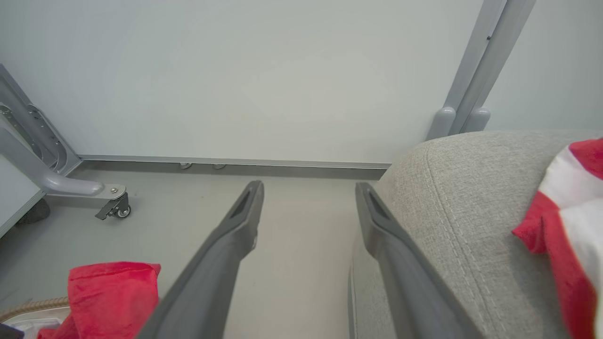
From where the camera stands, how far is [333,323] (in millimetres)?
392

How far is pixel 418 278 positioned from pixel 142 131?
0.658 metres

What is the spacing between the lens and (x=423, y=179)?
0.206 metres

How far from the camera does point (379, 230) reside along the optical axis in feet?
0.262

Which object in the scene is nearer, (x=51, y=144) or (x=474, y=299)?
(x=474, y=299)

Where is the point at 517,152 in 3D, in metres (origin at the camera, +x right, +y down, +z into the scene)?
(0.180, -0.014, 0.186)

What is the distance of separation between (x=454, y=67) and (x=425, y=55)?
6.1cm

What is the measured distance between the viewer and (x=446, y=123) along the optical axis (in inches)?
18.34

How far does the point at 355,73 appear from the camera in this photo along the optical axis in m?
0.428

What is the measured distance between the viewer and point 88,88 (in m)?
0.484

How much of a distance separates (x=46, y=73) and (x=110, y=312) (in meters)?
0.530

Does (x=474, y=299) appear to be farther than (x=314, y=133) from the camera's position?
No

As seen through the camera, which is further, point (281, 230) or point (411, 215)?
point (281, 230)

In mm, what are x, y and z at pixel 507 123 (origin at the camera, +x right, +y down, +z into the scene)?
(429, -94, 466)

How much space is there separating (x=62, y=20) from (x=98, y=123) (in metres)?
0.232

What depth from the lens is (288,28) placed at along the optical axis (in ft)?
1.267

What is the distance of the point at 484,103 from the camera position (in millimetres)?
444
